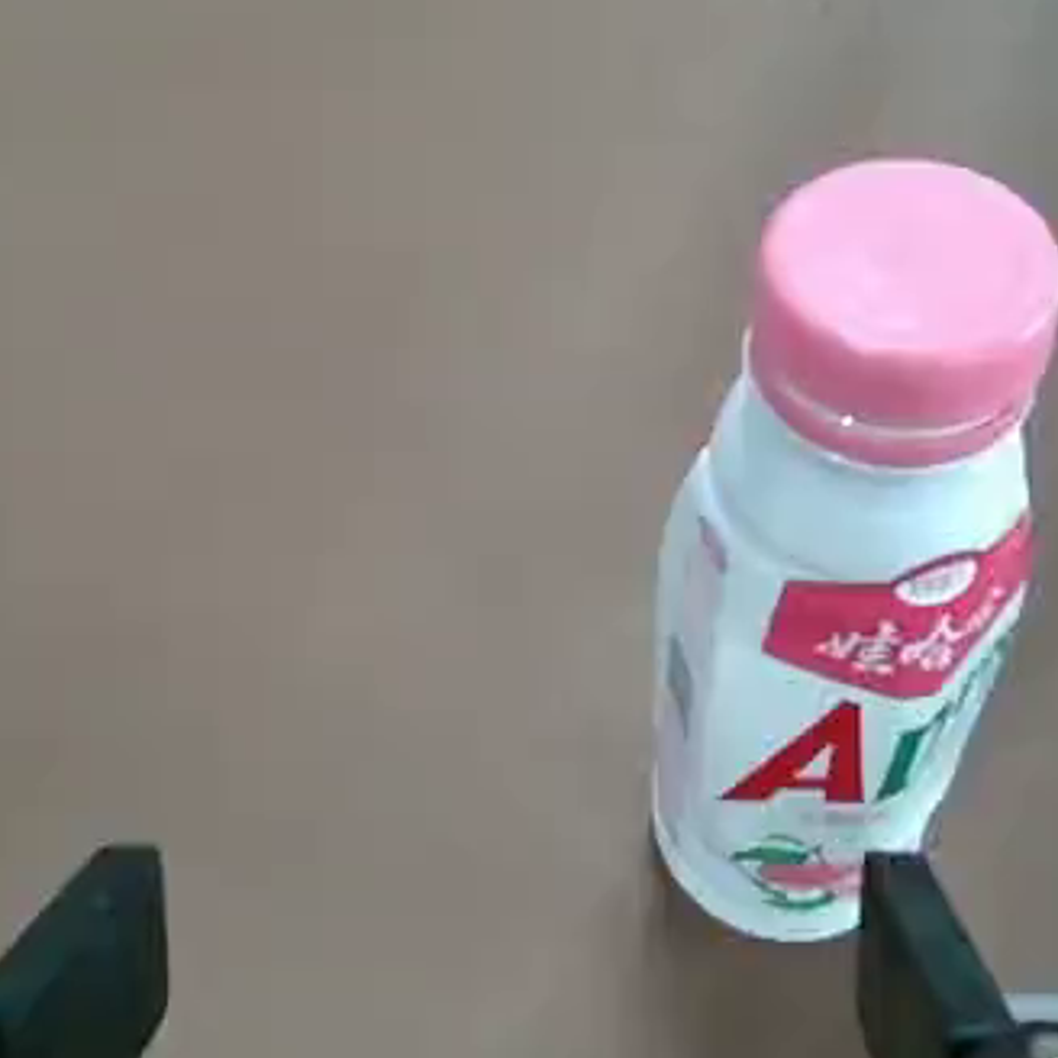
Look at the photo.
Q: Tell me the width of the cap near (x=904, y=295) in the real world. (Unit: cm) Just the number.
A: 3.8
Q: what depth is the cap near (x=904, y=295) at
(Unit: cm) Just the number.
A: 15.9
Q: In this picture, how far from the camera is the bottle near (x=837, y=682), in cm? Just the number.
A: 20.2
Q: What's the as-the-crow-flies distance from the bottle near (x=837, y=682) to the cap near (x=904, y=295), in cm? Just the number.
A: 7.1
